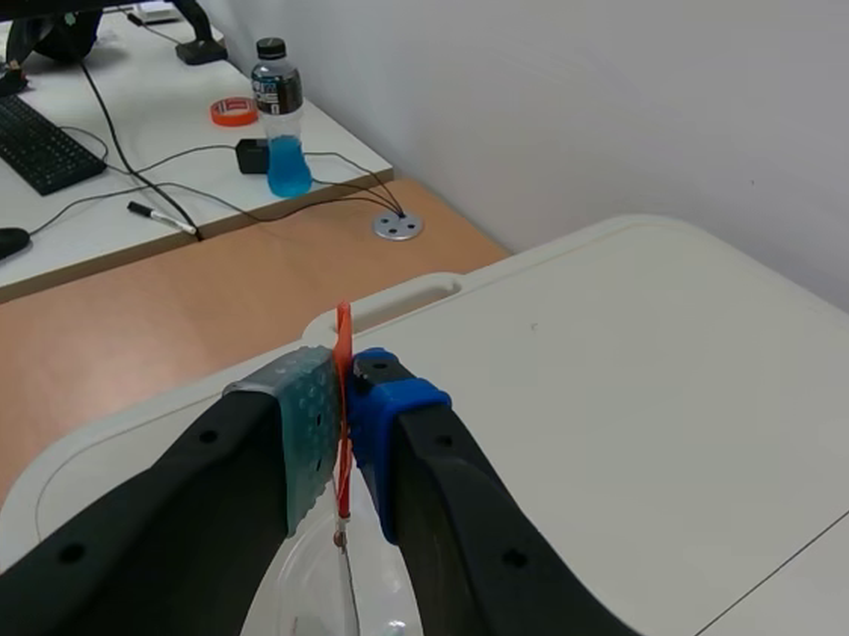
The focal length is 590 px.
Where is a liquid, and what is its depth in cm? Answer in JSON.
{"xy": [290, 177], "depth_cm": 93.6}
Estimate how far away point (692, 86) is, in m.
0.532
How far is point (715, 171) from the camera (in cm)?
54.6
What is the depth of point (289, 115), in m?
0.864
